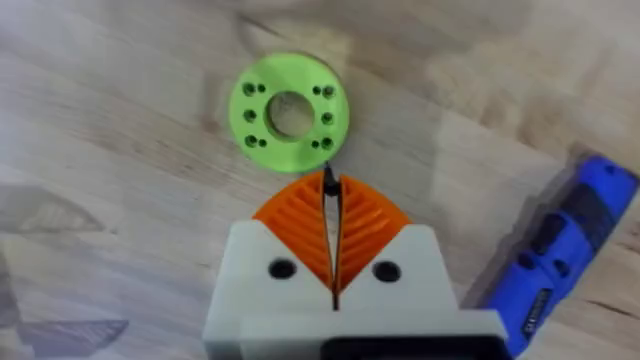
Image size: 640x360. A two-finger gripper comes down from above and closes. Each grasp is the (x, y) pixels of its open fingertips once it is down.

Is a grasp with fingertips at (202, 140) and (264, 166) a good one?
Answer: No

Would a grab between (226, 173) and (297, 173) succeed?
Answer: No

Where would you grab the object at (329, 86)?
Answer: [[223, 82], [288, 111]]

